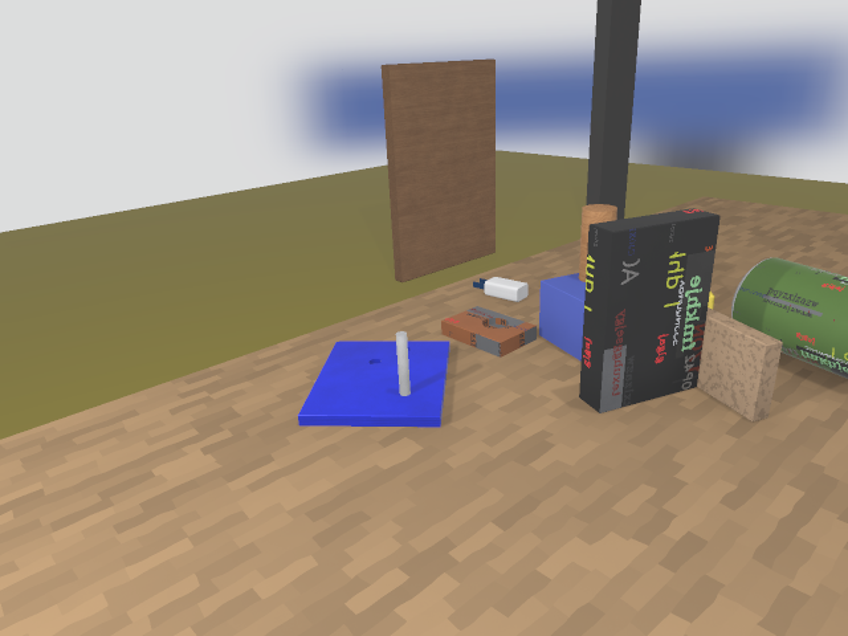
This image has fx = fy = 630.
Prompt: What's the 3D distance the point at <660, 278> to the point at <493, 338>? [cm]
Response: 16.3 cm

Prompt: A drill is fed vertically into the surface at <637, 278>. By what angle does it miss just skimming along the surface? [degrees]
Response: 0 degrees

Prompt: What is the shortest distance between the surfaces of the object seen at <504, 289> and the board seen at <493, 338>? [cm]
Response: 6.0 cm

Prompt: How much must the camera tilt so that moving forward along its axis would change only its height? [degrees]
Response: 68 degrees

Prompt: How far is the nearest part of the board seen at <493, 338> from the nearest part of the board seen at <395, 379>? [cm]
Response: 1.9 cm

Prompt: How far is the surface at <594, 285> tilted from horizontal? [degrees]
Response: 90 degrees

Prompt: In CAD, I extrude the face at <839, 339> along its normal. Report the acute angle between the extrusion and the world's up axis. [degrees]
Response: 84 degrees

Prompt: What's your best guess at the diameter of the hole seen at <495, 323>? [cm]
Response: 2.5 cm

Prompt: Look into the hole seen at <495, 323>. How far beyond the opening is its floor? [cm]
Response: 0.6 cm

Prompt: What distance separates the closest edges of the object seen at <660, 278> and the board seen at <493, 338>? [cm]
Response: 9.2 cm

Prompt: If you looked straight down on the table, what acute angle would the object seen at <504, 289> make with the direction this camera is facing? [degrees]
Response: 49 degrees

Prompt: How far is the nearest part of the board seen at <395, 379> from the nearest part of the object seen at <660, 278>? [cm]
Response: 10.3 cm

